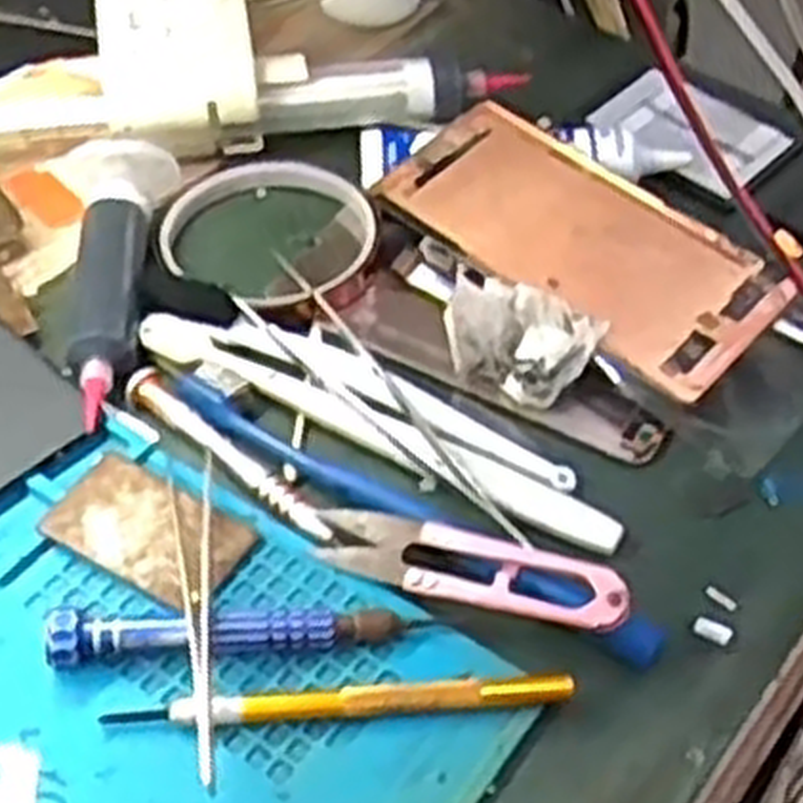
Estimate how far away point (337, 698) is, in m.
0.378
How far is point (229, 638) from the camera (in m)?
0.386
